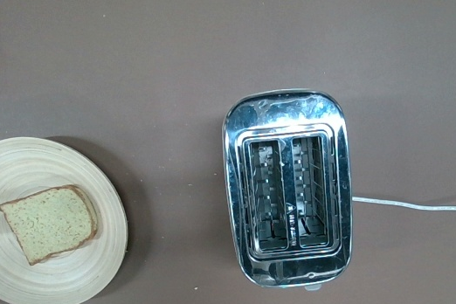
right or left: to end up in the horizontal centre of the frame, which way does the slice move?
right
Assuming the slice stays put, should the plate at x=23, y=165 be carried down or up in the picture to reach it?
down
Does the slice span less than 60 mm in width? Answer yes or no.
no
Which direction must the plate at x=23, y=165 be moved, horizontally, to be centred in the photograph?
right
